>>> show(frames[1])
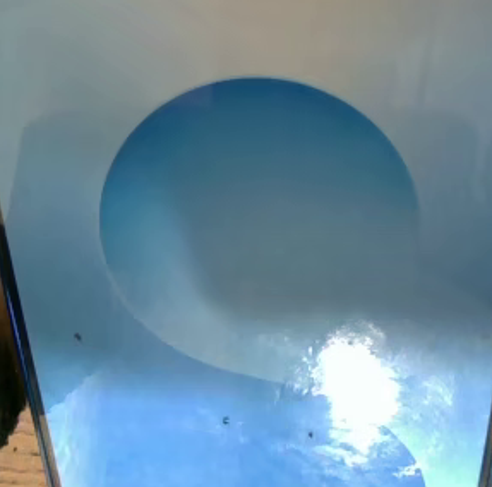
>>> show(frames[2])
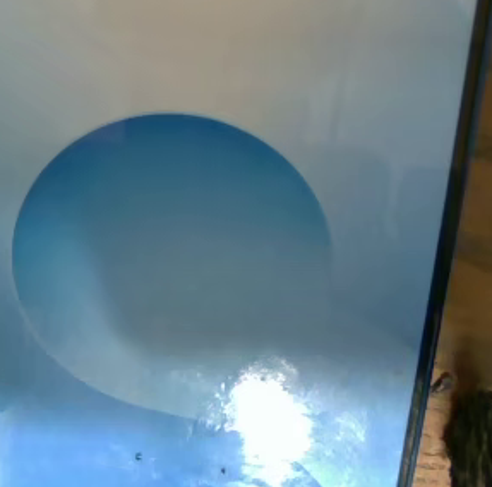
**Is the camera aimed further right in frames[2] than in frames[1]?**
yes

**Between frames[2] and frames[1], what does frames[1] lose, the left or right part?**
right

